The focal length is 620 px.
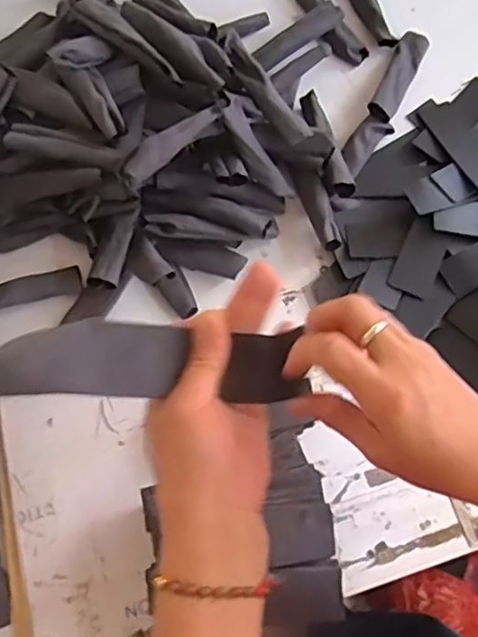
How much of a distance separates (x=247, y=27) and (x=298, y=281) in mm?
353

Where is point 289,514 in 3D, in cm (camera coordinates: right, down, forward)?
(4.7, 17.9, 58.4)

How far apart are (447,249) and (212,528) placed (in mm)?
474

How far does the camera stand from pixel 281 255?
2.359 feet

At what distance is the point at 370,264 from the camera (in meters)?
0.69

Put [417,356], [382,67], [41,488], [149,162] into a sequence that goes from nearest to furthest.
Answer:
[417,356]
[149,162]
[41,488]
[382,67]

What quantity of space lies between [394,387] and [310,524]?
289 mm

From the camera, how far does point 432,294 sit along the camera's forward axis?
68.7 centimetres

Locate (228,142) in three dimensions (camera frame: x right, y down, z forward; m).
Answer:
(-0.011, -0.191, 0.666)

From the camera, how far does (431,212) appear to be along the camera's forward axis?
692 millimetres

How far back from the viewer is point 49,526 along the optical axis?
0.63 metres

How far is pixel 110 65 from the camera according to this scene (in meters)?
0.65

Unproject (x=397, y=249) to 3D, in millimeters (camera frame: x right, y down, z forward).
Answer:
(178, -78, 689)

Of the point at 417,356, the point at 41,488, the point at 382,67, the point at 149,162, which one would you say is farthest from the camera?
the point at 382,67

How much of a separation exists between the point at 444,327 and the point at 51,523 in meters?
0.46

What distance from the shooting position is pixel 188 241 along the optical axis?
68.9 cm

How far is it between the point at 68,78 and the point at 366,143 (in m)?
0.35

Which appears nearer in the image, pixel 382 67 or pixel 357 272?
pixel 357 272

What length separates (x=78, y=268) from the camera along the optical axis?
708mm

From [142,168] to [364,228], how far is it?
262 mm

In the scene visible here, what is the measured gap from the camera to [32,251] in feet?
2.38

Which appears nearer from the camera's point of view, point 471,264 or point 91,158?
point 91,158

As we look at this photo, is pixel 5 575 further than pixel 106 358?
Yes
